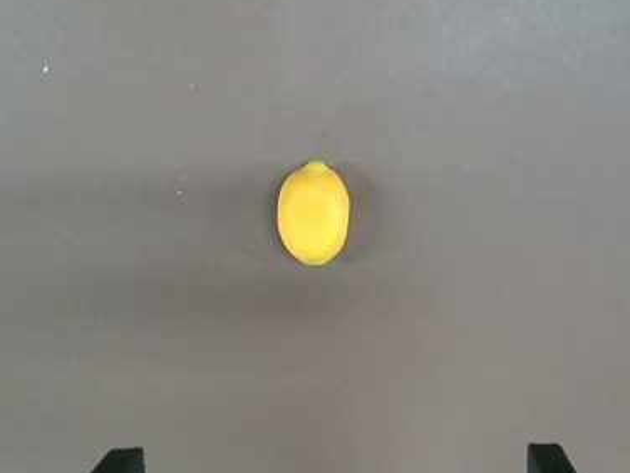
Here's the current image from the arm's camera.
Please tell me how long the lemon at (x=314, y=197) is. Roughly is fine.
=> 3 in
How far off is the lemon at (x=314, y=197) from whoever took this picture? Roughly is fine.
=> 21 in
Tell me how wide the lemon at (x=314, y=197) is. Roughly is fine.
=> 2 in
